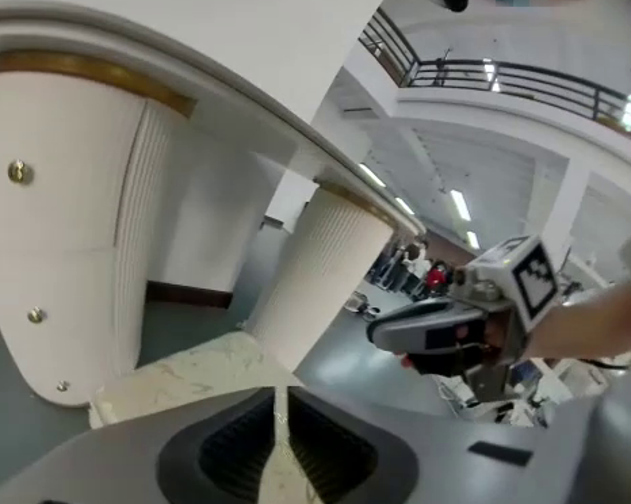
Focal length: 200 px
Can you measure the spot at pixel (448, 384) to the spot at pixel (285, 129) (m)?

2.249 m

Which of these two is further from the camera: the spot at pixel (136, 217), the spot at pixel (401, 260)?

the spot at pixel (401, 260)

how about the spot at pixel (285, 129), is it farther than 0.5 m from the camera

nope

The spot at pixel (272, 121) is how far from the camera (m)?

0.260 m

The spot at pixel (226, 323) and the spot at pixel (448, 384): which of them is farther from the lens?

the spot at pixel (448, 384)

distance from the spot at pixel (401, 260) to the spot at pixel (226, 323) (m)?

5.168 m

Checking: how far is the spot at pixel (272, 121) from the spot at pixel (136, 217) (m)?

0.268 m

So how far away from us is the spot at pixel (226, 316) in this picture (m)?

0.906 m

